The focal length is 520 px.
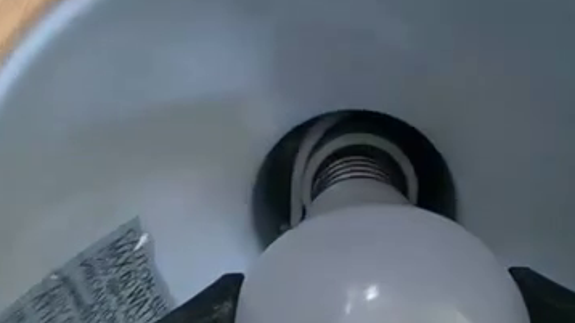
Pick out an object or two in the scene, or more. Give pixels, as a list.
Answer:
- shade [118, 132]

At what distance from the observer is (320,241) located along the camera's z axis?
0.09 meters

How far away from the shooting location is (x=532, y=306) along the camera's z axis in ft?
0.28

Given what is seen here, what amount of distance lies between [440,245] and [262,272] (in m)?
0.03

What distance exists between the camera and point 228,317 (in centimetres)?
8.8

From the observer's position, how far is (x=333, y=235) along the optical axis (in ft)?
0.30

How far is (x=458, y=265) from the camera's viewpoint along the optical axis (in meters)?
0.09

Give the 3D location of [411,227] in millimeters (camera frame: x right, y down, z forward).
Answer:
(22, 12, 91)

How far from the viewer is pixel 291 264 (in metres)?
0.09

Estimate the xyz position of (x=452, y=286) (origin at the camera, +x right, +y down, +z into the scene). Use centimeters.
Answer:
(2.7, 2.1, 8.3)

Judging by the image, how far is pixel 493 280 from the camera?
3.45 inches

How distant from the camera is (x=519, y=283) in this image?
0.09m
